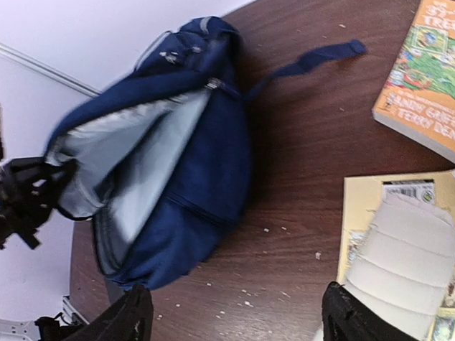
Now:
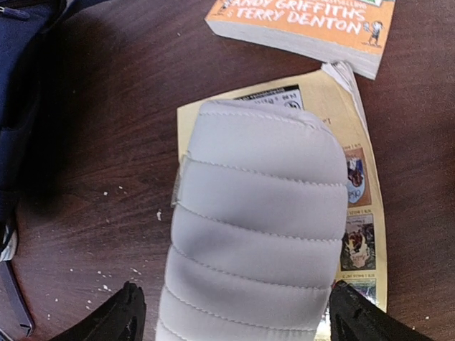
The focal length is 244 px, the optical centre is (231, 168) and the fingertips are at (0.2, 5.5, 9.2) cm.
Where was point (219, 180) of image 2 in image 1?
[394, 247]
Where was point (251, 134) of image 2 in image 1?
[417, 224]
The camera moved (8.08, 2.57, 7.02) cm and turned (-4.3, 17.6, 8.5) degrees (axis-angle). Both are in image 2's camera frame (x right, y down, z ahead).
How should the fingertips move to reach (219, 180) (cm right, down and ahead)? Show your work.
Same point in image 1: (394, 247)
Lens distortion: too large to triangulate
Depth by eye: about 10.7 cm
Right of the camera = (x - centre x) * depth / focal length = (219 - 231) * 10.7 / 244 = -0.5 cm
Down from the camera = (y - centre y) * depth / focal length = (180 - 168) * 10.7 / 244 = 0.5 cm
Offset = (right, down, depth) - fingertips = (-0.5, 0.5, 10.7) - (0.2, 5.5, 9.2) = (-0.7, -5.0, 1.5) cm
Between the fingers? no
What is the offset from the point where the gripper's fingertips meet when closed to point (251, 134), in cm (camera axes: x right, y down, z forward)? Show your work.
Same point in image 1: (417, 224)
Lens distortion: too large to triangulate
Depth by eye: about 10.5 cm
Right of the camera = (x - centre x) * depth / focal length = (251 - 231) * 10.5 / 244 = 0.9 cm
Down from the camera = (y - centre y) * depth / focal length = (134 - 168) * 10.5 / 244 = -1.5 cm
Offset = (right, down, depth) - fingertips = (0.9, -1.5, 10.5) - (0.2, 5.5, 9.2) = (0.7, -7.0, 1.3) cm
Between the fingers? no
